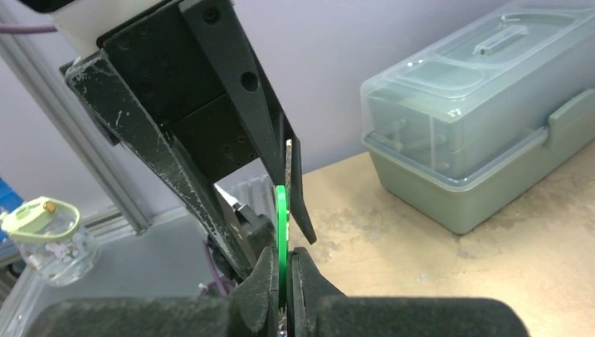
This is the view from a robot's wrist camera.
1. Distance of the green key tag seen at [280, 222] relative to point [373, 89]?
~46.2 centimeters
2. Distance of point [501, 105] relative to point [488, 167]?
~7.9 centimeters
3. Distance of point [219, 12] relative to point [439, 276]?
~46.2 centimeters
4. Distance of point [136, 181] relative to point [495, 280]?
~68.0 centimeters
